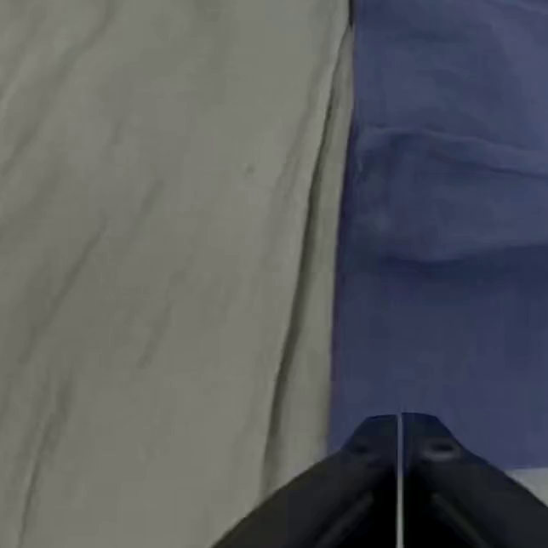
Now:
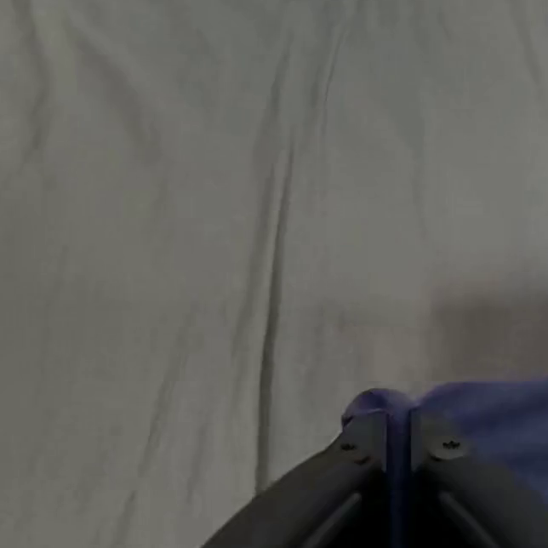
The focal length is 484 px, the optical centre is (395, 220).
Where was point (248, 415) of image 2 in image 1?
[291, 243]
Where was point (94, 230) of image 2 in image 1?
[155, 89]
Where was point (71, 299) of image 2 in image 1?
[128, 147]
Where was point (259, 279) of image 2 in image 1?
[313, 119]
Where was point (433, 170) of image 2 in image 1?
[498, 27]
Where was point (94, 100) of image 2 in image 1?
out of view
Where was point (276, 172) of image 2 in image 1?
[334, 30]
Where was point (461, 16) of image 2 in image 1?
out of view
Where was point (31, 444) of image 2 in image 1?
[73, 278]
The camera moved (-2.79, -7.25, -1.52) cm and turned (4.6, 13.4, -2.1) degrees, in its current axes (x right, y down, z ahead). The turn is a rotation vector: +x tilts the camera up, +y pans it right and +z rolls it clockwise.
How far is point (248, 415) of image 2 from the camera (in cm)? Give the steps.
Same point in image 1: (291, 243)
Lens distortion: too large to triangulate
Depth ~ 22.4 cm
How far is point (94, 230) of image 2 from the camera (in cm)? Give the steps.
Same point in image 1: (155, 89)
Lens distortion: too large to triangulate
Depth ~ 24.7 cm
